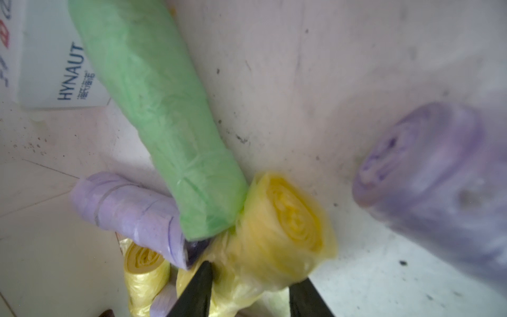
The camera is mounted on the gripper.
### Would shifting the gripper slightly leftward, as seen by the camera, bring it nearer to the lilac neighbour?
Yes.

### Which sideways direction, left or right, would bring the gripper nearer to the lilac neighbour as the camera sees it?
Left.

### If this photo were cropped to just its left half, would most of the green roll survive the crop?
Yes.

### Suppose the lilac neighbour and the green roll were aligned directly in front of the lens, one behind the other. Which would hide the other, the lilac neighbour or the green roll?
The green roll.

